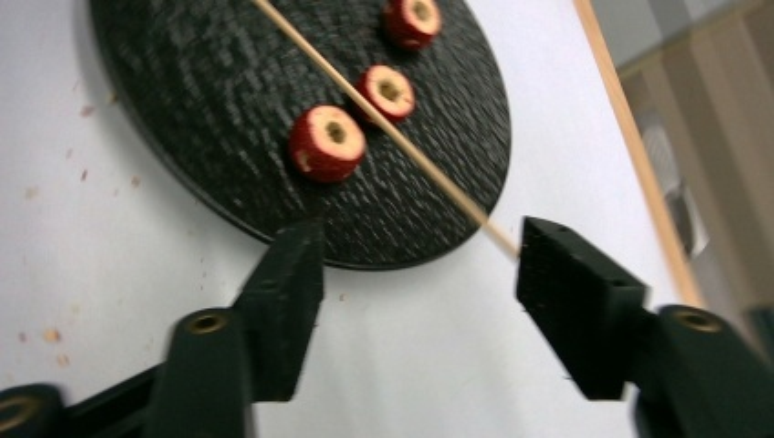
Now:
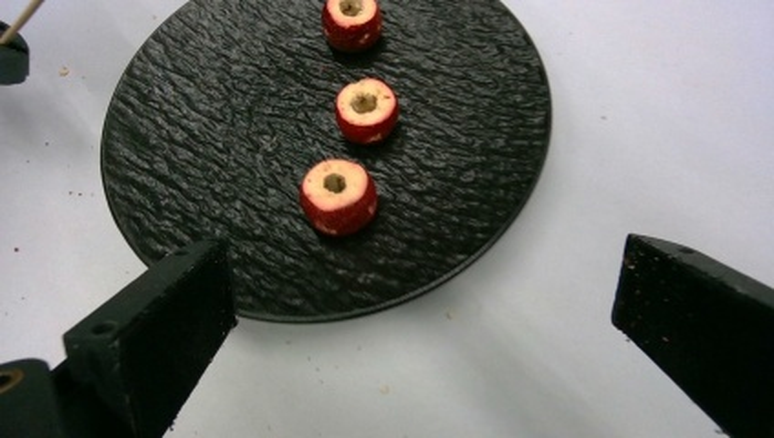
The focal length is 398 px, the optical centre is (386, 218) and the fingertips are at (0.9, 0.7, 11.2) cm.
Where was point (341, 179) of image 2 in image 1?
[340, 133]
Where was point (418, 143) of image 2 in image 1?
[401, 153]
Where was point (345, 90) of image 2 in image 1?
[382, 69]
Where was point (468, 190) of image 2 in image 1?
[416, 214]
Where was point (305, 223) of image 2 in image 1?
[280, 145]
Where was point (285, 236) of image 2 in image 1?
[257, 142]
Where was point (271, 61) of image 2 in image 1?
out of view
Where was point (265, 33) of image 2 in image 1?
out of view
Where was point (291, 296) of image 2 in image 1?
[236, 195]
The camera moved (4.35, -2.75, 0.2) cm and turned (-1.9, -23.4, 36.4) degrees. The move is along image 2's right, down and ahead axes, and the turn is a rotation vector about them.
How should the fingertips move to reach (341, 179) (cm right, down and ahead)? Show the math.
Same point in image 1: (340, 133)
Lens distortion: small
Without the rotation = (340, 133) rotated by (1.9, 23.4, -36.4) degrees = (447, 113)
Parallax in x = 447 − 341 = 106 px
Pixels from centre = 447 − 386 = 61 px
Depth = (focal length × move right − pixels from centre × move ahead) ÷ parallax = (398 × 4.35 − 61 × 0.2) ÷ 106 = (1731.3 − 12.2) ÷ 106 = 1719.1 ÷ 106 = 16.2 cm
Right of the camera = (x − centre x) × depth ÷ focal length = (341 − 386) × 16.2 ÷ 398 = -1.8 cm
Down from the camera = (y − centre y) × depth ÷ focal length = (179 − 218) × 16.2 ÷ 398 = -1.6 cm
From the fingertips = (right, down, depth) − fingertips = (-1.8, -1.6, 16.2) − (0.9, 0.7, 11.2) = (-2.7, -2.3, 5.0) cm
Would closing now pinch that exact spot? no
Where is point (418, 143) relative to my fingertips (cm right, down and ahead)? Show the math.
Same point in image 1: (401, 153)
Lens distortion: small
Without the rotation = (401, 153) rotated by (1.9, 23.4, -36.4) degrees = (513, 85)
Parallax in x = 513 − 418 = 95 px
Pixels from centre = 513 − 386 = 127 px
Depth = (focal length × move right − pixels from centre × move ahead) ÷ parallax = (398 × 4.35 − 127 × 0.2) ÷ 95 = (1731.3 − 25.4) ÷ 95 = 1705.9 ÷ 95 = 18.0 cm
Right of the camera = (x − centre x) × depth ÷ focal length = (418 − 386) × 18.0 ÷ 398 = 1.4 cm
Down from the camera = (y − centre y) × depth ÷ focal length = (143 − 218) × 18.0 ÷ 398 = -3.4 cm
From the fingertips = (right, down, depth) − fingertips = (1.4, -3.4, 18.0) − (0.9, 0.7, 11.2) = (0.5, -4.1, 6.8) cm
Would closing now pinch that exact spot? no
